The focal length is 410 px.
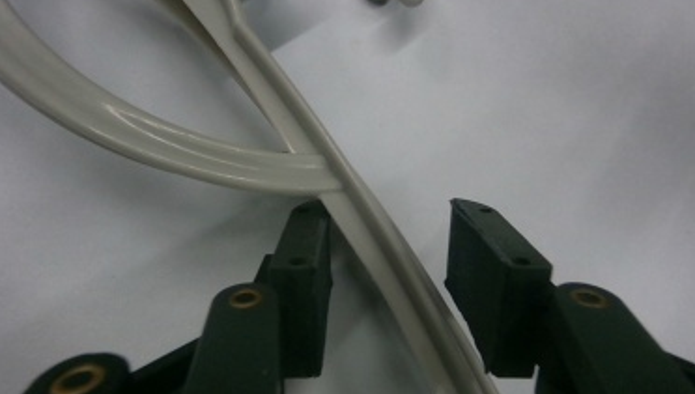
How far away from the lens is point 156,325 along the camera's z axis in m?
0.097

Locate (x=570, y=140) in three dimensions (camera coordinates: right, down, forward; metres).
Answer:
(0.092, -0.023, 0.164)

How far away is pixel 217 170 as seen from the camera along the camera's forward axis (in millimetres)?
75

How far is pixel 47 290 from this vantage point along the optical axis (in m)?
0.093

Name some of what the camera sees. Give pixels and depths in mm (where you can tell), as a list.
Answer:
- white table (617,120): 178 mm
- grey hanger (355,204)

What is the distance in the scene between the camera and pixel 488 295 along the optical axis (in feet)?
0.245

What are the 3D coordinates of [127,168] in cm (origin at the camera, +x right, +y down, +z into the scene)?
(-5.7, -0.7, 10.7)

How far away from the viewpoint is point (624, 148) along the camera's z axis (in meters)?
0.174

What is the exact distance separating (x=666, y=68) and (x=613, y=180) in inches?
3.56

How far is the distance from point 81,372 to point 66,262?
0.053m

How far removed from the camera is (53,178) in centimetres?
10.0

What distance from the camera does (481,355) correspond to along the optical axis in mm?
78

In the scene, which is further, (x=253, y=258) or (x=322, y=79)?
(x=322, y=79)

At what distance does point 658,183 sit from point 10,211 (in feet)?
0.750

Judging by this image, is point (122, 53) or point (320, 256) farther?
point (122, 53)

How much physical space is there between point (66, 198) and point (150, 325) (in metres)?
0.037

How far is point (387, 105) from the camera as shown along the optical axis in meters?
0.141

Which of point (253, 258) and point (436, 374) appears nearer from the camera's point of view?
point (436, 374)
